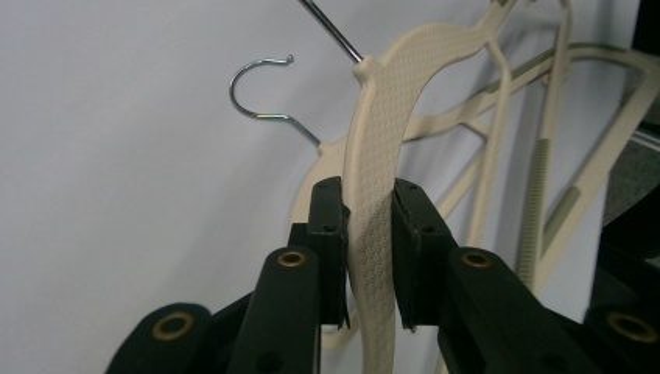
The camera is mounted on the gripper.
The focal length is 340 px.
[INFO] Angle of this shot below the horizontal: 63°
